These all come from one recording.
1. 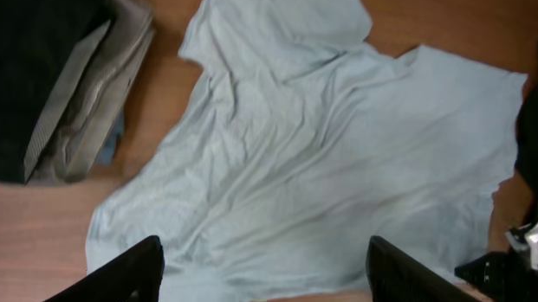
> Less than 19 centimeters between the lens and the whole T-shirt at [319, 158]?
No.
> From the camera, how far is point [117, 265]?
Close to 7.0 centimeters.
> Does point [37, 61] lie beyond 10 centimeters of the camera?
Yes.
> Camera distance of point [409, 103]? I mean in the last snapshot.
About 46.3 centimeters.
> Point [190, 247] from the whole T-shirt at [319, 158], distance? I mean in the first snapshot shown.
The distance is about 22.1 centimeters.
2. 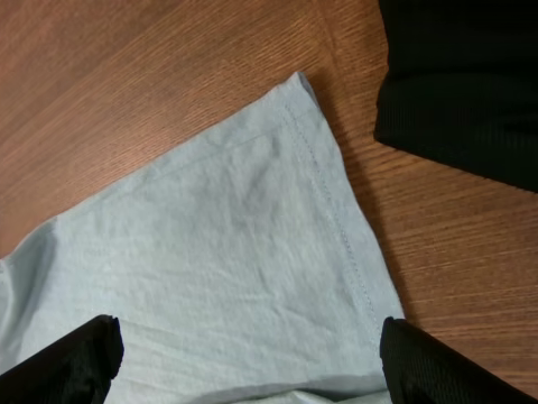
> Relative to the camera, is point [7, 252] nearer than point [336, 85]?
No.
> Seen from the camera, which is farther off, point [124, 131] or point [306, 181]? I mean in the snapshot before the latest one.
Point [306, 181] is further.
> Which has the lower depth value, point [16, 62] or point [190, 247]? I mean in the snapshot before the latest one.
Closer: point [16, 62]
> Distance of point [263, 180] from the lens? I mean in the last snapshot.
The depth is 21.2 centimeters.
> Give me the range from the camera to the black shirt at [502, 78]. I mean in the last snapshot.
I'd say 15.5 centimeters.
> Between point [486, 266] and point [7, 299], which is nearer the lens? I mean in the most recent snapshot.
Point [486, 266].
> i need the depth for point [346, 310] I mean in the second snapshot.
Roughly 19.6 centimeters from the viewpoint.
